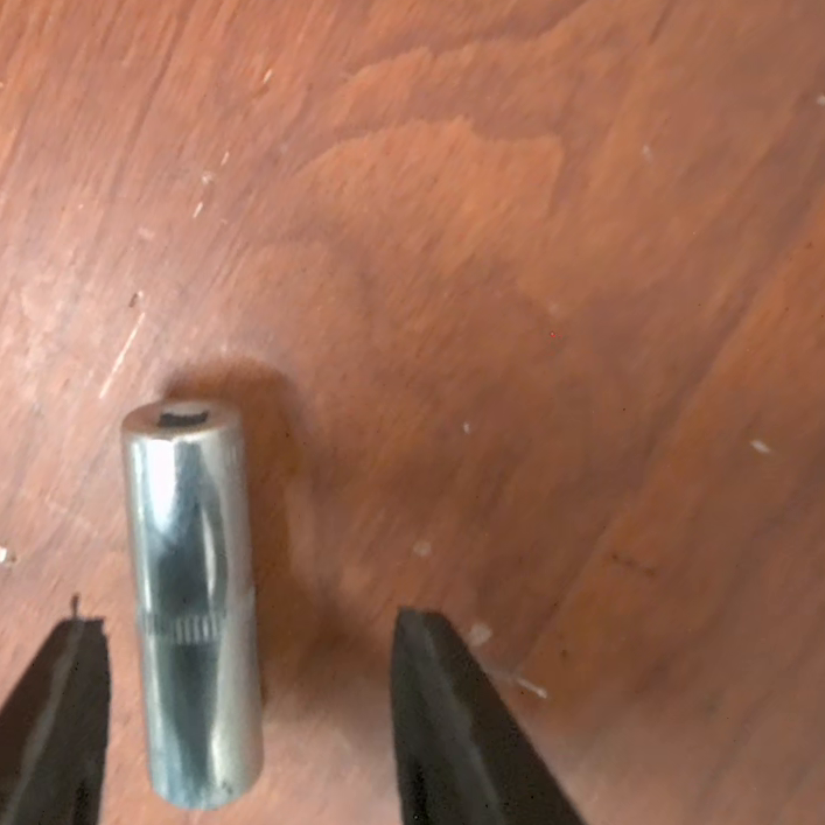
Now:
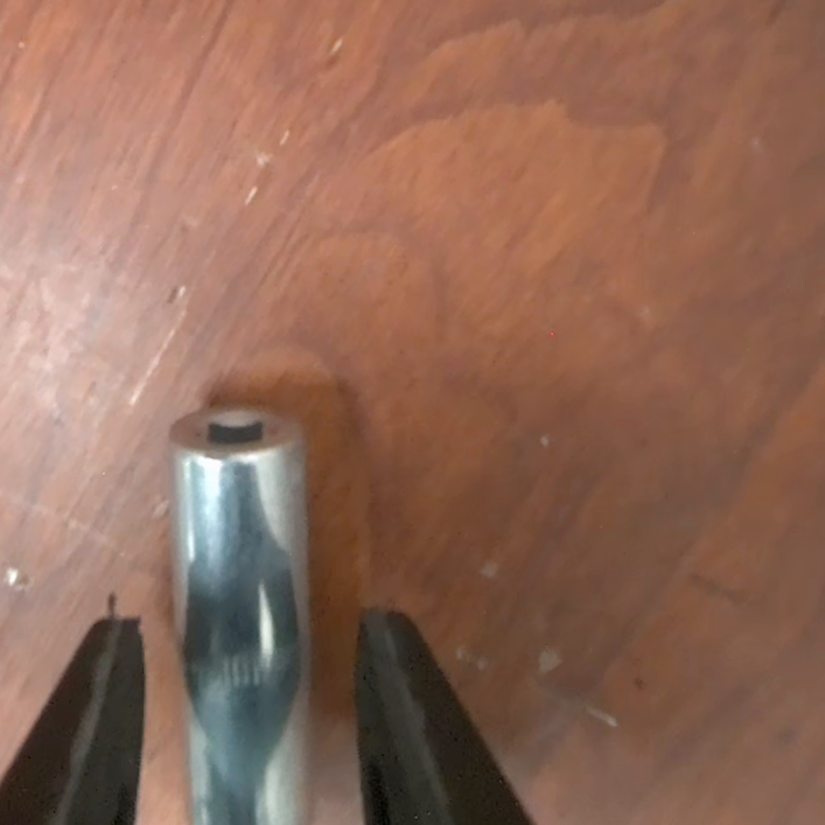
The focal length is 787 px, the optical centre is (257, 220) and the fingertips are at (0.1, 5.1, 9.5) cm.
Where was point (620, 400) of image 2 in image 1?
[534, 389]
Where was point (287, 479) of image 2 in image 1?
[225, 458]
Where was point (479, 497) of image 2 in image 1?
[409, 480]
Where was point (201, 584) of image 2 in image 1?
[150, 553]
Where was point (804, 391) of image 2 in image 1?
[704, 378]
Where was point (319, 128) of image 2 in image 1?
[254, 148]
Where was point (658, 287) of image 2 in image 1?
[564, 284]
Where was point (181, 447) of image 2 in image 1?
[132, 432]
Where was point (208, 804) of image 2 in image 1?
[165, 755]
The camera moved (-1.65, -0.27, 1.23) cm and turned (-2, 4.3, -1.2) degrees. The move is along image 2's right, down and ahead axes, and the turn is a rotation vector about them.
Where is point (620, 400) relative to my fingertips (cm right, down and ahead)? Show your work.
Match in image 1: (534, 389)
Lens distortion: small
Without the rotation = (534, 389) rotated by (2, -4.3, 1.2) degrees = (464, 362)
Shift in x = 464 - 620 = -156 px
Pixels from centre = 464 - 257 = 207 px
Depth = (focal length · move right - pixels from centre · move ahead) / shift = (787 · (-1.65) - 207 · 1.23) / (-156) = (-1298.55 - 254.61) / (-156) = -1553.16 / (-156) = 10.0 cm
Right of the camera ≈ 4.6 cm
Down from the camera ≈ 2.1 cm
Offset = (right, down, depth) - fingertips = (4.6, 2.1, 10.0) - (0.1, 5.1, 9.5) = (4.5, -3.0, 0.5) cm
Is that point where the fingertips would close? no
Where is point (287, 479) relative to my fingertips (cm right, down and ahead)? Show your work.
Match in image 1: (225, 458)
Lens distortion: small
Without the rotation = (225, 458) rotated by (2, -4.3, 1.2) degrees = (161, 428)
Shift in x = 161 - 287 = -126 px
Pixels from centre = 161 - 257 = -96 px
Depth = (focal length · move right - pixels from centre · move ahead) / shift = (787 · (-1.65) - (-96) · 1.23) / (-126) = (-1298.55 - (-118.08)) / (-126) = -1180.47 / (-126) = 9.4 cm
Right of the camera ≈ 0.4 cm
Down from the camera ≈ 2.9 cm
Offset = (right, down, depth) - fingertips = (0.4, 2.9, 9.4) - (0.1, 5.1, 9.5) = (0.3, -2.2, -0.1) cm
Is that point where the fingertips would close? no
